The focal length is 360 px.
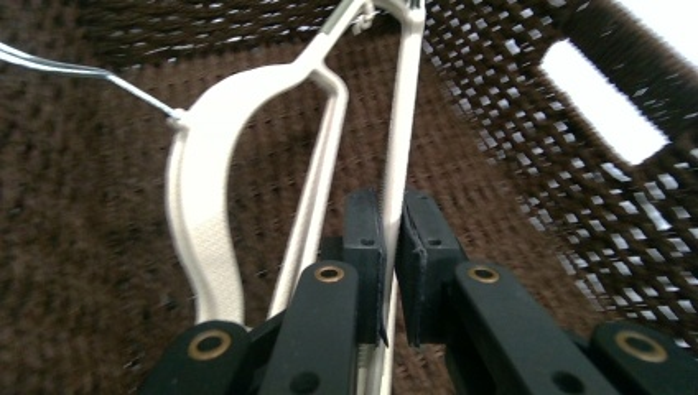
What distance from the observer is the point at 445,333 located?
79mm

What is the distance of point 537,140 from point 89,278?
256mm

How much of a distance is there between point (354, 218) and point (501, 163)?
0.653 ft

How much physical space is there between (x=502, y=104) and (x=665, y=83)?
9.8cm

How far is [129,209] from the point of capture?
0.671 ft

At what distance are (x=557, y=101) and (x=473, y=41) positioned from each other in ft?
0.264

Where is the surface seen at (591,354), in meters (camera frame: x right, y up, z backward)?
(0.040, -0.026, -0.057)

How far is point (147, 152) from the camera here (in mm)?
224

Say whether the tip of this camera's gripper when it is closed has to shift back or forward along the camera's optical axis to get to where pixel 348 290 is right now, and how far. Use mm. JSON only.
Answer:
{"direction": "back", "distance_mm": 46}

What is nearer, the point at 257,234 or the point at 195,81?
the point at 257,234

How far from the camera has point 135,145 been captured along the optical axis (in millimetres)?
224

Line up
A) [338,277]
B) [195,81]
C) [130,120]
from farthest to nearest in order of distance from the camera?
[195,81]
[130,120]
[338,277]

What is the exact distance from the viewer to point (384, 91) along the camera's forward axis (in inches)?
10.94

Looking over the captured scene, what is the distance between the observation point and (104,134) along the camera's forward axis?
221 millimetres

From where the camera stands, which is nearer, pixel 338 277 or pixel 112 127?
pixel 338 277

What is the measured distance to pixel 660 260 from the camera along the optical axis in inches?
7.14

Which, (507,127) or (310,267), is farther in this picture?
(507,127)

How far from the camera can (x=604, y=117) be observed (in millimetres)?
196

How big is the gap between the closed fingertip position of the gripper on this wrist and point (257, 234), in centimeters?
11.7

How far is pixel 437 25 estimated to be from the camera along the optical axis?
28.6 centimetres

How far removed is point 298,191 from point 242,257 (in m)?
0.053

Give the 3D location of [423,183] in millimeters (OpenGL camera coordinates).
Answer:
(52, 9, -244)

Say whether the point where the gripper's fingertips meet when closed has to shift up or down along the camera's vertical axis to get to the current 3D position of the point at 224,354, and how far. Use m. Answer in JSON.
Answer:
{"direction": "down", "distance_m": 0.018}

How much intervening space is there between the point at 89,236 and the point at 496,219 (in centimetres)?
23.2

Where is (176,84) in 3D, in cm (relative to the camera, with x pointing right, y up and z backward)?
(-12.1, 7.9, -25.1)

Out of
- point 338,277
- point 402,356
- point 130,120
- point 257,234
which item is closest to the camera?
point 338,277

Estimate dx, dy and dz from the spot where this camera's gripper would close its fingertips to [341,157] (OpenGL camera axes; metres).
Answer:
(-0.015, 0.034, -0.132)
